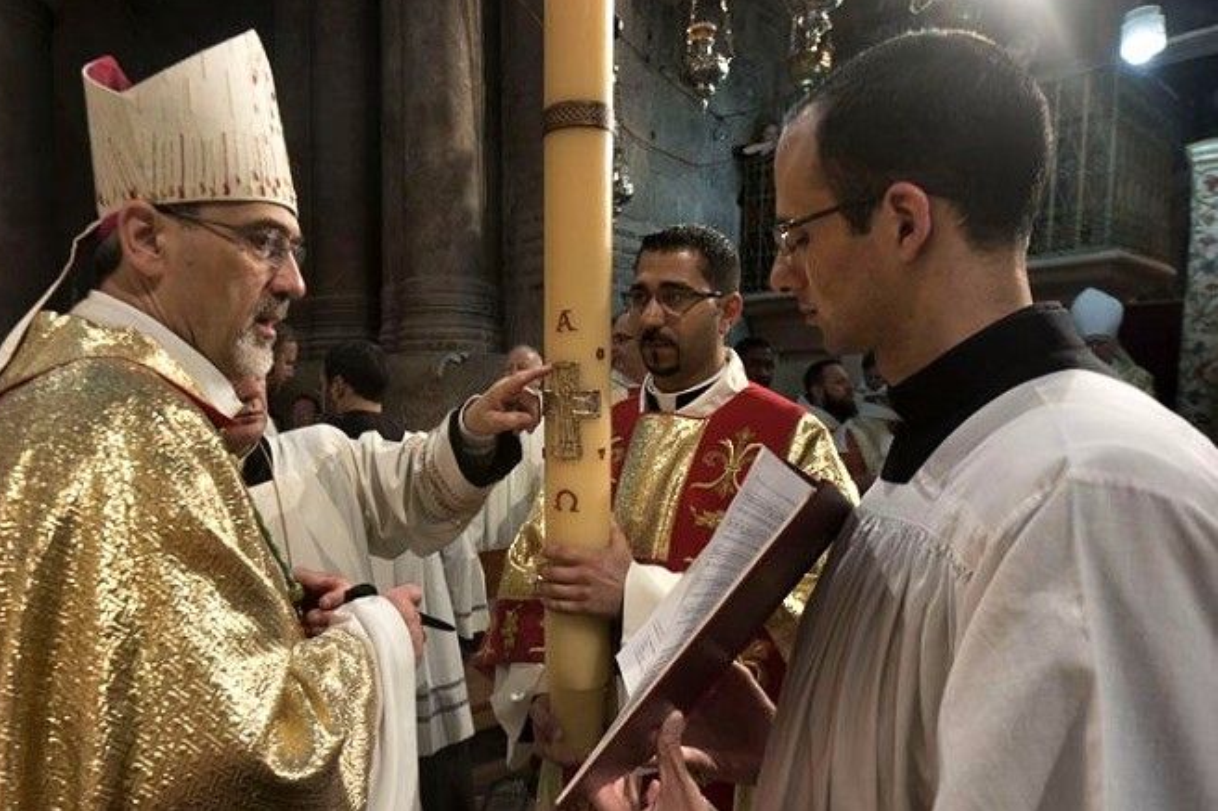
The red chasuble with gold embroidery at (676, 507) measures 607 millimeters across.
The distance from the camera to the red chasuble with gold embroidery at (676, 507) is 1494 millimeters.
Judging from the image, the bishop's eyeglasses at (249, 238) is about 164 millimeters long.
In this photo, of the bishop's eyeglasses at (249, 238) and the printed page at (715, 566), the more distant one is the bishop's eyeglasses.
